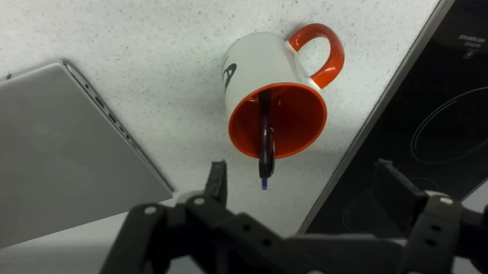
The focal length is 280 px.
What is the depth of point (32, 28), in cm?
25.0
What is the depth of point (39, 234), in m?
0.43
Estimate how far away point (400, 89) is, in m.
0.34
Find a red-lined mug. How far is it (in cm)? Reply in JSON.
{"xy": [263, 67], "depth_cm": 22.5}
